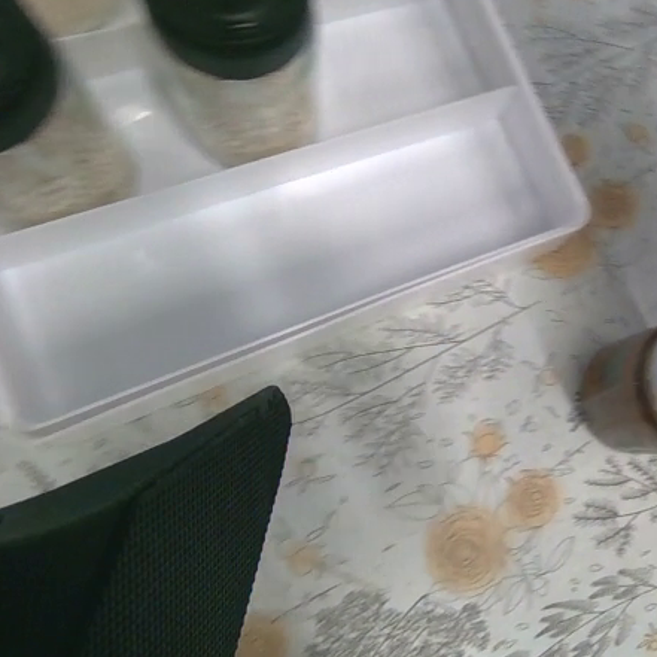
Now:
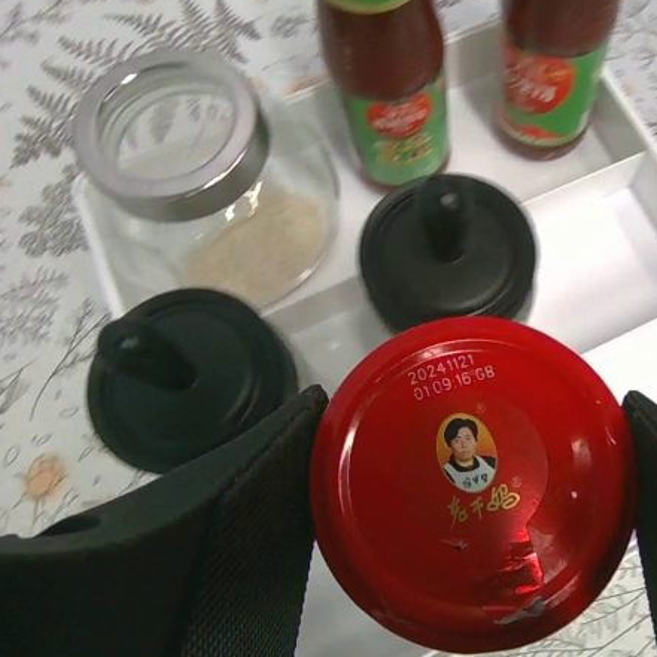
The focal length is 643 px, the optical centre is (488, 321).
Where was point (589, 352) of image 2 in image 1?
[382, 136]
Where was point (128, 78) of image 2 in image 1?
out of view
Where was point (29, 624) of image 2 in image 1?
on the gripper
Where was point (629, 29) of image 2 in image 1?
out of view
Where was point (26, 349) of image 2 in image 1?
out of view
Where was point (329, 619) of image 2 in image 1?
[104, 352]
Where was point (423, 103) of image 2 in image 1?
out of view
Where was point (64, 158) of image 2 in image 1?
out of view
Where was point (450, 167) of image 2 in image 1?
out of view
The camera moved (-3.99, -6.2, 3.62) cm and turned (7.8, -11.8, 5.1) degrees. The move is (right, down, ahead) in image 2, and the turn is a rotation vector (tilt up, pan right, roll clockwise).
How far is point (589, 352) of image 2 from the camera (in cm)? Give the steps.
Match in image 1: (382, 136)
Lens distortion: small
Without the rotation = (382, 136) rotated by (-7.8, 11.8, -5.1) degrees = (505, 234)
Parallax in y = 234 - 352 = -118 px
Pixels from centre = 234 - 321 = -87 px
Depth = (focal length · move down - pixels from centre · move ahead) / parallax = (643 · (-6.2) - (-87) · 3.62) / (-118) = (-3986.6 - (-314.94)) / (-118) = -3671.66 / (-118) = 31.1 cm
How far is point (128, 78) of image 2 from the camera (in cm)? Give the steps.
Match in image 1: out of view, so can't triangulate
Depth ≈ 24.2 cm
